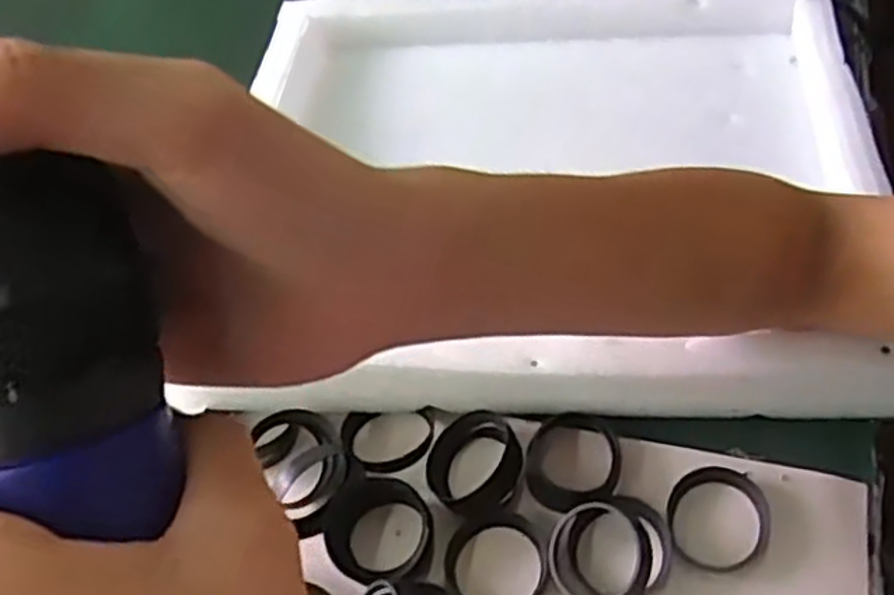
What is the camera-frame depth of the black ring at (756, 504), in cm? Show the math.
Opposite edges: (716, 466), (716, 574)
True size parallel to the image plane ~ 4.8 cm
Apparent size = 574 - 466 = 108 px
Focal length ~ 860 px
Distance = focal length * true size / apparent size = 860 * 4.8 / 108 = 38.2 cm
